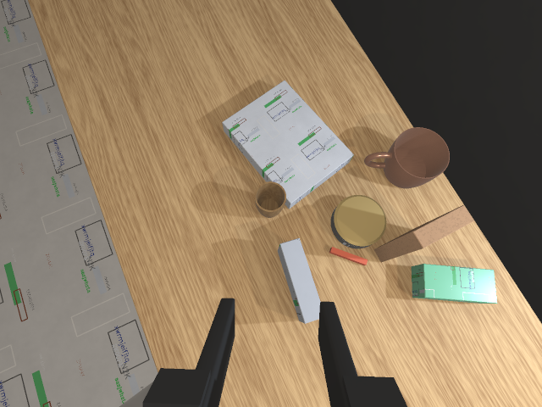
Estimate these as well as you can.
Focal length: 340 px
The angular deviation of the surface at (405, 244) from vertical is 0 degrees.
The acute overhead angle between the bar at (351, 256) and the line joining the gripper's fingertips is 18 degrees.
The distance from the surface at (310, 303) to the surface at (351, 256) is 12.2 cm.
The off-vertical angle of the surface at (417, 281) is 0 degrees.
